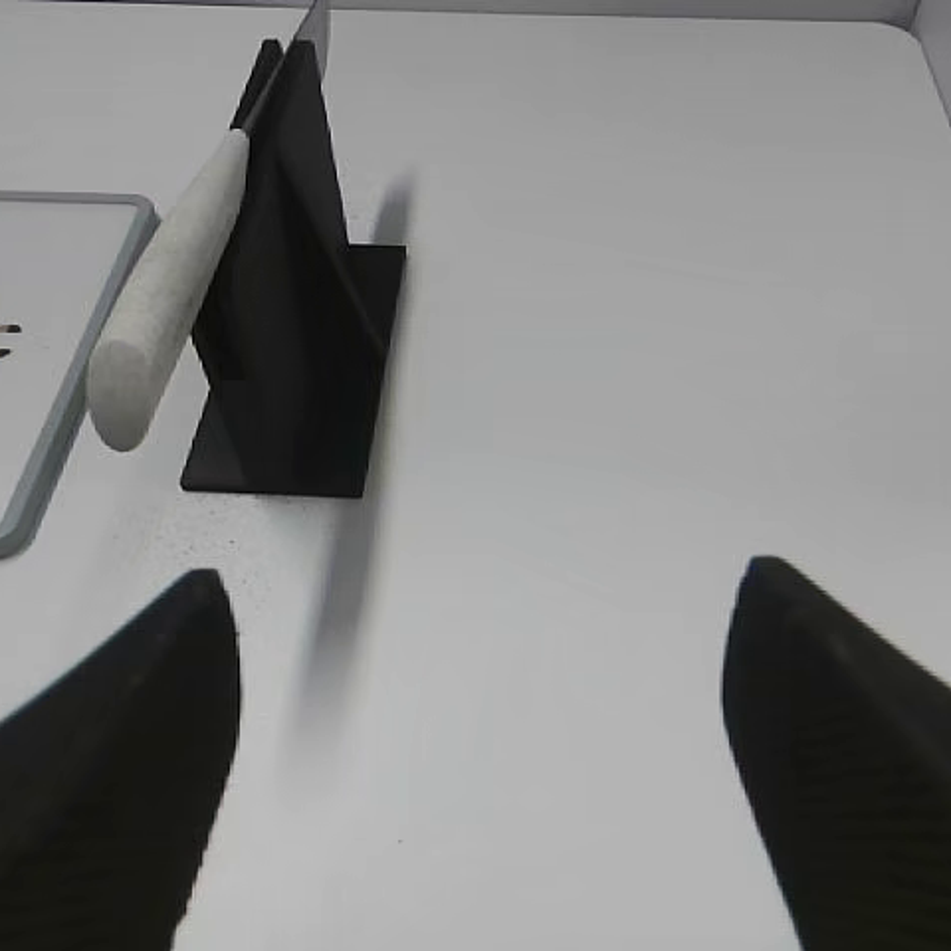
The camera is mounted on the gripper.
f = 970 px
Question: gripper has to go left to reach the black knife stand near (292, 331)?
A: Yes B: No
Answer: A

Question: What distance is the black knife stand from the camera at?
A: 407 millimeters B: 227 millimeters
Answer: A

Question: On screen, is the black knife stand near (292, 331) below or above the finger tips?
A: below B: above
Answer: B

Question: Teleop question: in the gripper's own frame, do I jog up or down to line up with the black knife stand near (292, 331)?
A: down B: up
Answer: A

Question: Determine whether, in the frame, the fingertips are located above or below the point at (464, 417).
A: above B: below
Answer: B

